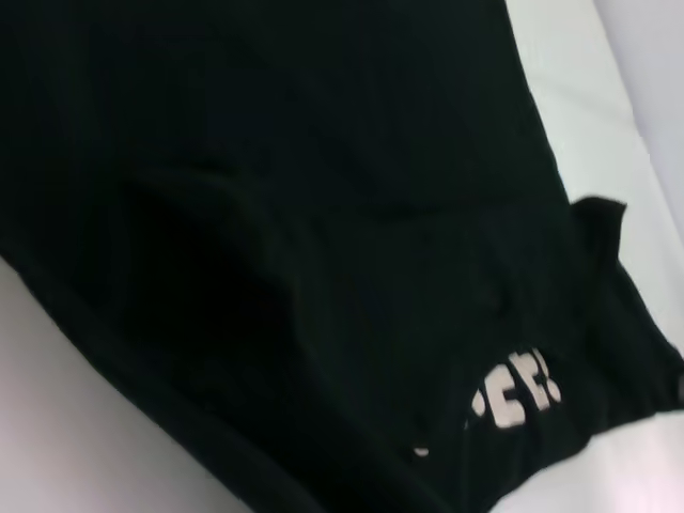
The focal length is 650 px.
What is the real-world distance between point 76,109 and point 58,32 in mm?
32

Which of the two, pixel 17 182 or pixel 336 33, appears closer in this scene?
pixel 17 182

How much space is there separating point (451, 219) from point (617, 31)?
61.3 cm

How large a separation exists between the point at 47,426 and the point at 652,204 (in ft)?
2.445

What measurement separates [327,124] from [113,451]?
0.202 meters

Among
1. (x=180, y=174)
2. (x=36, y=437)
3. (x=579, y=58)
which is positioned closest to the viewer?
(x=36, y=437)

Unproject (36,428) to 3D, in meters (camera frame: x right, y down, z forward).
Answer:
(-0.090, 0.051, 0.199)

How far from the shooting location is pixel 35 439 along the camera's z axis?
0.197m

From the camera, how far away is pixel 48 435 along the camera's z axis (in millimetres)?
201

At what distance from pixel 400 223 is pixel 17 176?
20.8cm

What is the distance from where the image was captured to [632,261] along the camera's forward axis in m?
0.652

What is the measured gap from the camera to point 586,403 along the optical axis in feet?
1.469

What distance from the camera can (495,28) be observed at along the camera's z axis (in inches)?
22.01

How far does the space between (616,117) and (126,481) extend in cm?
73.4

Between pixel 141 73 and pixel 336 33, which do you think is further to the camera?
pixel 336 33

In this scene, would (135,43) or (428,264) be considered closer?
(135,43)

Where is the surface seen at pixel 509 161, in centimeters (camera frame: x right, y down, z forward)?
(13.1, -7.4, 49.3)

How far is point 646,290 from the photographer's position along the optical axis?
0.657m

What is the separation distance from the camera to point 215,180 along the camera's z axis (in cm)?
26.7

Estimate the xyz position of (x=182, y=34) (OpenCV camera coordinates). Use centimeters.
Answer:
(-6.8, -10.1, 29.4)

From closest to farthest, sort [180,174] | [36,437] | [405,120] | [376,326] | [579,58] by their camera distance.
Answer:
1. [36,437]
2. [180,174]
3. [376,326]
4. [405,120]
5. [579,58]

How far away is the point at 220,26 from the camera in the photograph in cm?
31.5

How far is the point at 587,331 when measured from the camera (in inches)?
19.30
